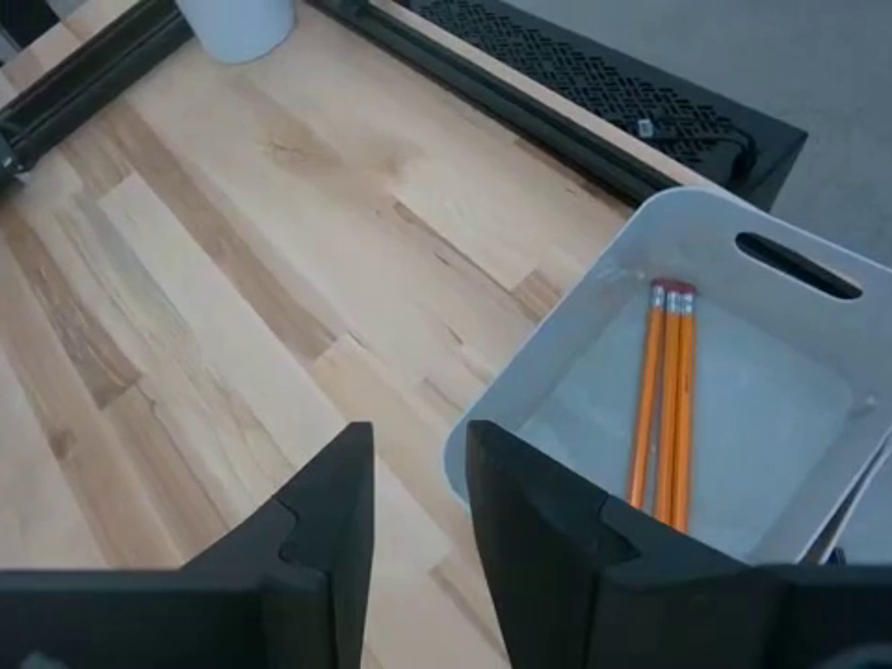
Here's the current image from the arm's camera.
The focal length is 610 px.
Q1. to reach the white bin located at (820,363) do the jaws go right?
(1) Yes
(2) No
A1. (1) Yes

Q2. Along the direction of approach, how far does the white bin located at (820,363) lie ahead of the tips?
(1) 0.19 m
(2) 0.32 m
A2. (1) 0.19 m

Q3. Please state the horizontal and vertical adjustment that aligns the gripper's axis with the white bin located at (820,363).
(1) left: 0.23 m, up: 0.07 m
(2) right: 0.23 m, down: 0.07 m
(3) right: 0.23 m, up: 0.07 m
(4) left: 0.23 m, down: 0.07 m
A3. (2) right: 0.23 m, down: 0.07 m

